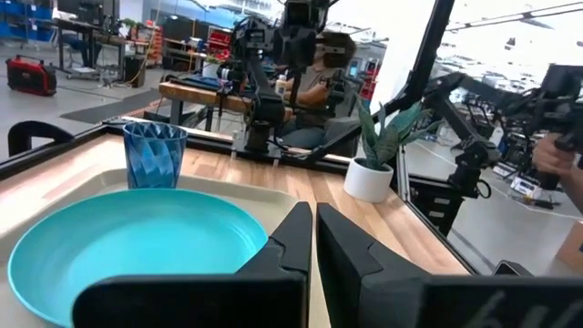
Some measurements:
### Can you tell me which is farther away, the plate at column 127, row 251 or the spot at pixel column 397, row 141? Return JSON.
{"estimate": "spot at pixel column 397, row 141"}

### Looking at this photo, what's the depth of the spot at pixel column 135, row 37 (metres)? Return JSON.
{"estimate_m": 4.657}

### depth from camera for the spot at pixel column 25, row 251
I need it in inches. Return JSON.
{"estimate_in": 11.0}

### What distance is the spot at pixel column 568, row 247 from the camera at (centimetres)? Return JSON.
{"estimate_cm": 257.4}

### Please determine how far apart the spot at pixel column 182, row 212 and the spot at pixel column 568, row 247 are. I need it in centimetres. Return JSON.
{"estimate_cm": 342.2}

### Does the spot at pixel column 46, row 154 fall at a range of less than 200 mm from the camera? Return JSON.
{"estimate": false}

